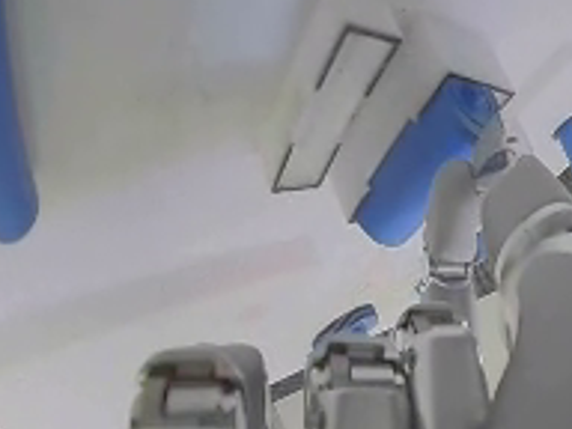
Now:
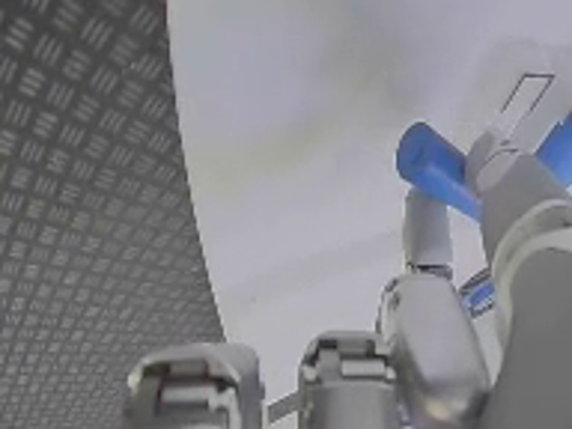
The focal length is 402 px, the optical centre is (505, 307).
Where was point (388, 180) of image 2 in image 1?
[214, 185]
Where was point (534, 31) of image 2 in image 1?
out of view
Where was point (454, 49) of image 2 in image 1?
out of view
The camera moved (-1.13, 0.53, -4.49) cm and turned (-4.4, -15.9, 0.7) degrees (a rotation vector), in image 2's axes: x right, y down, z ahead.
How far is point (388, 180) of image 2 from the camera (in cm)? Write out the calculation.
In image 1: (214, 185)
Lens distortion: too large to triangulate
Depth ≈ 18.0 cm
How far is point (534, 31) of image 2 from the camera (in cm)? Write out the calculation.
In image 1: out of view, so can't triangulate
Depth ≈ 14.7 cm
